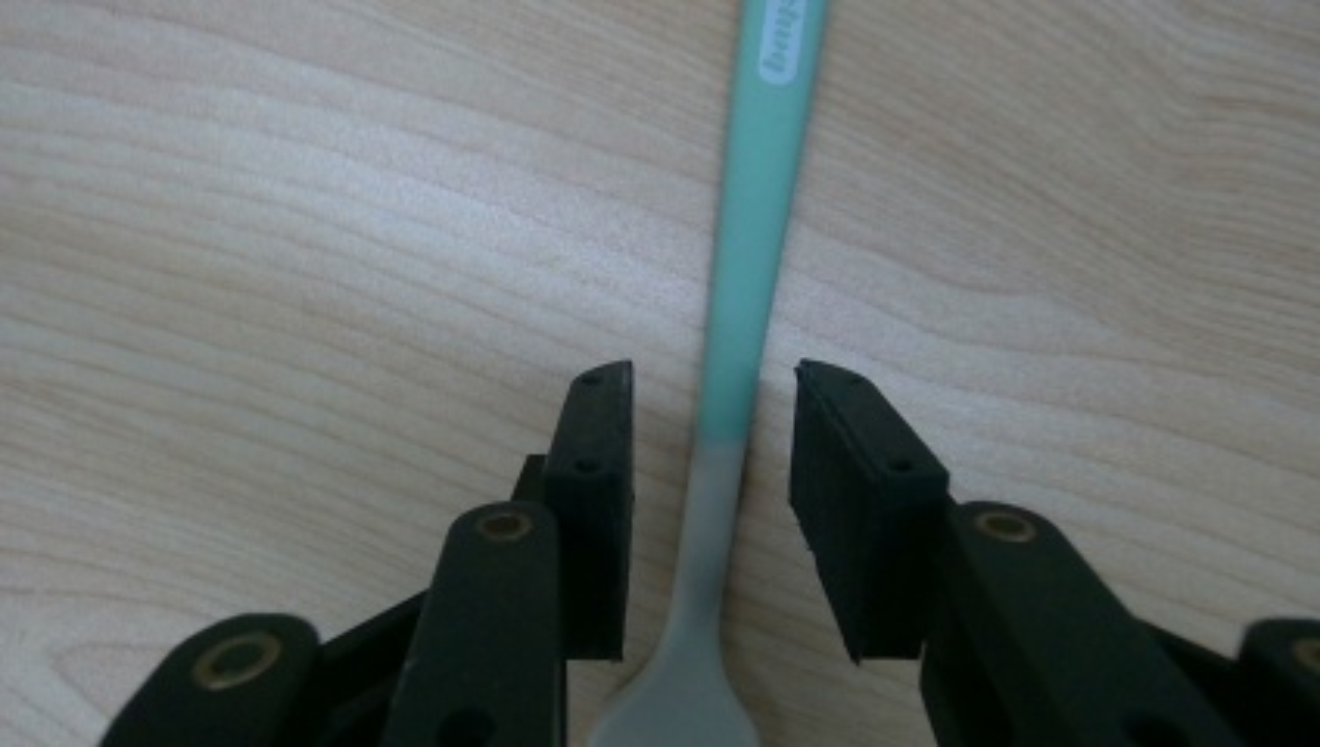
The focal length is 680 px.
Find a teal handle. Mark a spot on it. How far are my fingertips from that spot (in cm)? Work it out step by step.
Where the fingertips would meet: at (712, 412), depth: about 11.2 cm
Teal handle: at (782, 32), depth: about 11.8 cm
Ahead = object depth - fingertip depth = 11.8 - 11.2 = 0.6 cm
Right of the fingertips: about 1.3 cm
Down from the fingertips: about -6.6 cm
Distance = sqrt(ahead^2 + right^2 + down^2) = sqrt(0.6^2 + 1.3^2 + (-6.6)^2) = 6.8 cm
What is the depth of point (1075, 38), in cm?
12.7
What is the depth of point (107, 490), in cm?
12.7
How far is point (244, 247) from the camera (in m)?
0.126
